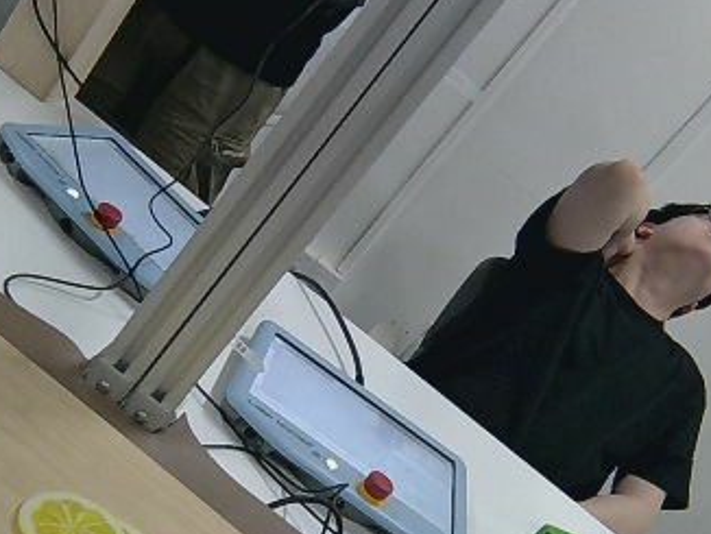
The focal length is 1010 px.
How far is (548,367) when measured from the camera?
5.578ft

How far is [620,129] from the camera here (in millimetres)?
2471

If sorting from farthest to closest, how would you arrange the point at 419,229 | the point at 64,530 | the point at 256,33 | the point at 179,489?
the point at 419,229 → the point at 256,33 → the point at 179,489 → the point at 64,530

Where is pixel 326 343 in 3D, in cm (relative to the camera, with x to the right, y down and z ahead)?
(-3.8, 9.8, 128.2)

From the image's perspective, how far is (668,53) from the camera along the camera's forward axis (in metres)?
2.405

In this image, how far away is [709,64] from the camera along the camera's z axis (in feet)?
7.868

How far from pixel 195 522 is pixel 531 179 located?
2031 mm

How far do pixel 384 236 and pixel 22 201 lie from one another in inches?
64.15

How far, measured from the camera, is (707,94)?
2.417 m

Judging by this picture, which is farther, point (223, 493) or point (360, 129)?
point (223, 493)

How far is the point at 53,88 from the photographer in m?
1.309

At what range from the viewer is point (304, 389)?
42.53 inches

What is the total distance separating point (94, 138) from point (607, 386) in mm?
972

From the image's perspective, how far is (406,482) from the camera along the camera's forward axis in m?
1.061

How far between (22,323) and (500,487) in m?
0.775

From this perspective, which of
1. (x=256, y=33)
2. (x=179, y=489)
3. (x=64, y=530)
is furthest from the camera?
(x=256, y=33)

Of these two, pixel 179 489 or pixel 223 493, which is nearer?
pixel 179 489

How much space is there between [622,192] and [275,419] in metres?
0.886

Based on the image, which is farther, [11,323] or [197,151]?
[197,151]

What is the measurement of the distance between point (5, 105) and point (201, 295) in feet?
2.271

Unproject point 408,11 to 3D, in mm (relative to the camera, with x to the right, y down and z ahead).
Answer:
(30, -145, 590)

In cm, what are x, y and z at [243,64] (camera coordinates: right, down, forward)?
(-17.8, -32.0, 161.7)

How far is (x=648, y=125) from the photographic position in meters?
2.457
